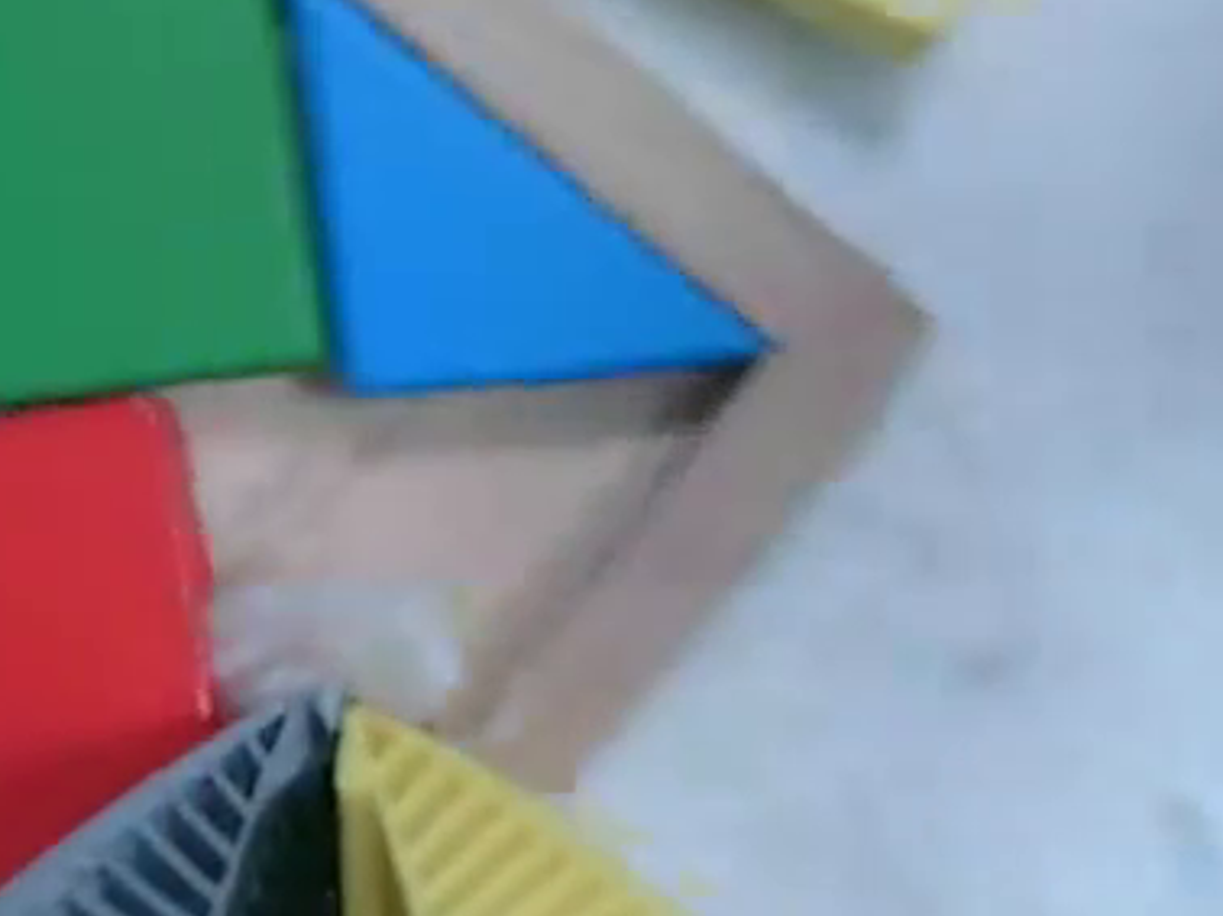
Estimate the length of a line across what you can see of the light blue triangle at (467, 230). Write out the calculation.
Actual span: about 2.4 cm
Edges: (344, 383), (534, 149)
Span in the image = sqrt((534 - 344)^2 + (383 - 149)^2) = 301 px
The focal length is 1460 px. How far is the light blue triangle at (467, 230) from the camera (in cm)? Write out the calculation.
Distance = focal length * actual span / span in the image = 1460 * 2.4 / 301 = 11.6 cm
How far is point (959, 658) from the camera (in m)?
0.13
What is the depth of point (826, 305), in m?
0.12
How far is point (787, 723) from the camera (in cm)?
13.1
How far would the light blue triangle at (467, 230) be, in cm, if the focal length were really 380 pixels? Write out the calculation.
Distance = focal length * actual span / span in the image = 380 * 2.4 / 301 = 3.0 cm
